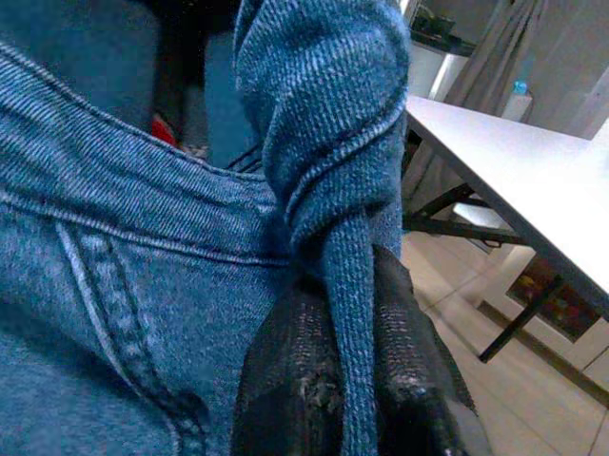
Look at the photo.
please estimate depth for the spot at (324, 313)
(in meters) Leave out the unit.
0.067
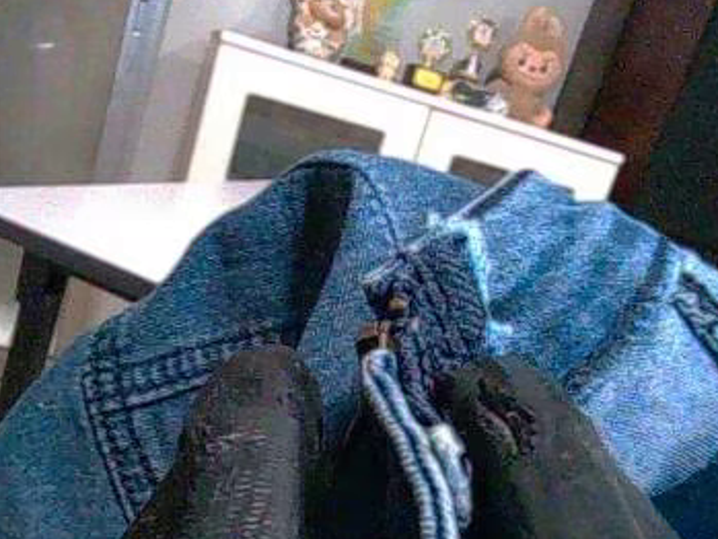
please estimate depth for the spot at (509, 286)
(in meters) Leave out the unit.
0.116
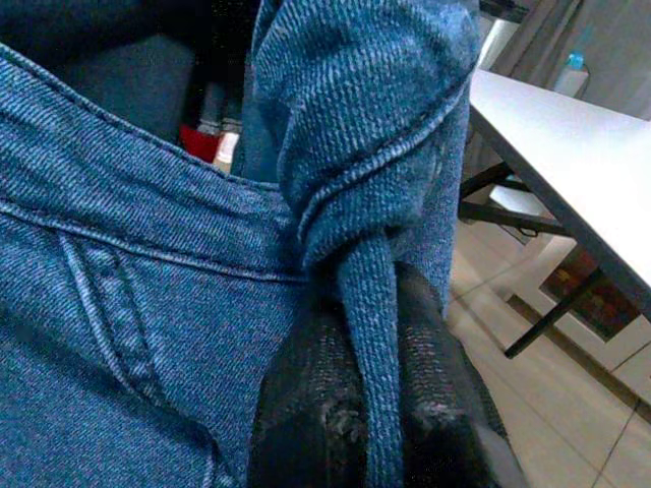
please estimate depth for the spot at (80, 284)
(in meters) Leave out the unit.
0.081
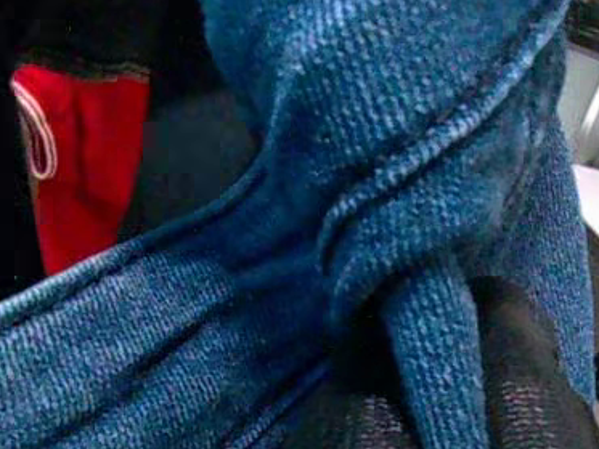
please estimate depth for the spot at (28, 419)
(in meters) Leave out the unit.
0.079
